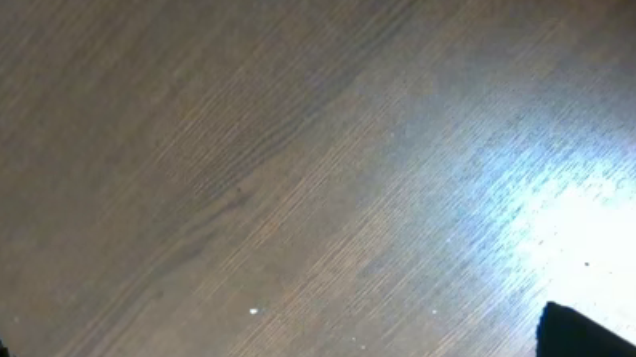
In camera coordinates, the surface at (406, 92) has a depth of 0.371 m.
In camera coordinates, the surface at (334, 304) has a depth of 0.390 m.
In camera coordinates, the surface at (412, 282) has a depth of 0.395 m.
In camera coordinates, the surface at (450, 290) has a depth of 0.400 m.
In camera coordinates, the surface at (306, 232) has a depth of 0.378 m.
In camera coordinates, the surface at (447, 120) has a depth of 0.378 m.
